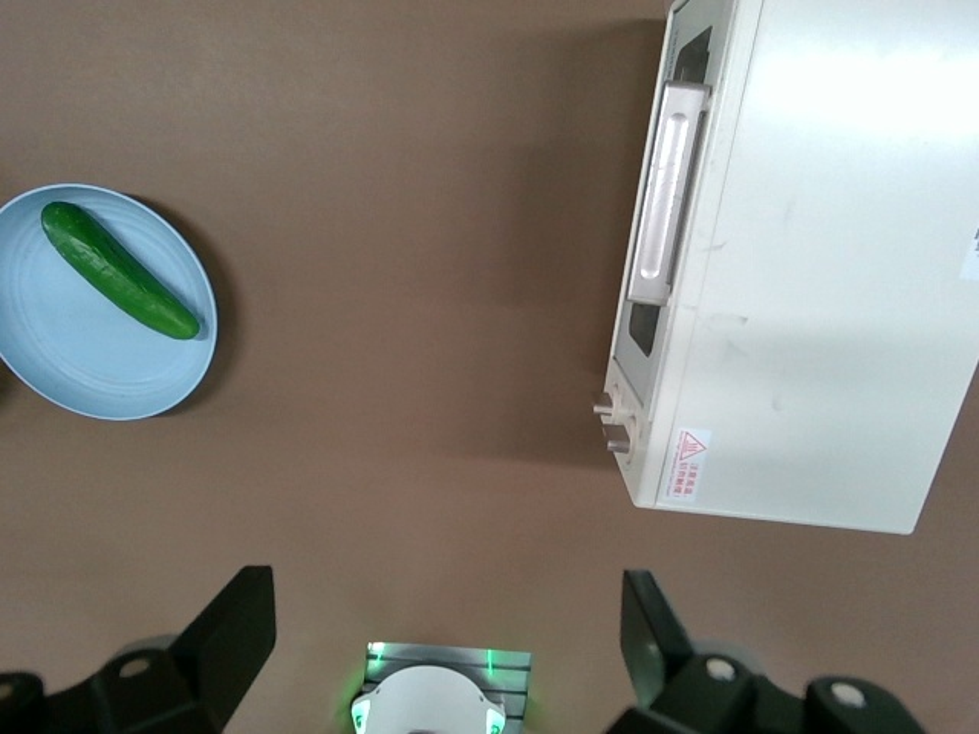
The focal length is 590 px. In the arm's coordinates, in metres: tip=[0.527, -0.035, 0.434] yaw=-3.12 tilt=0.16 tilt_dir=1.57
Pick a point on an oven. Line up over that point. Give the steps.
Oven: at (825, 260)
Where the gripper would land: (488, 294)
Offset right in the picture ≈ 0.210 m
Offset up in the picture ≈ 0.050 m
Picture right, in the arm's axes = (cos(yaw), sin(yaw)) = (cos(-3.12), sin(-3.12)) = (-1.000, -0.022)
Picture up, in the arm's axes = (-sin(yaw), cos(yaw)) = (0.022, -1.000)
Move = offset right × picture right + offset up × picture up = 0.210 × (-1.000, -0.022) + 0.050 × (0.022, -1.000) = (-0.209, -0.055) m
New position = tip + move = (0.527, -0.035) + (-0.209, -0.055) = (0.318, -0.090) m
Length of the move = √((-0.209)² + (-0.055)²) = 0.216 m
Lined up before moving (within 0.02 m)? 0.216 ≥ 0.02, so no
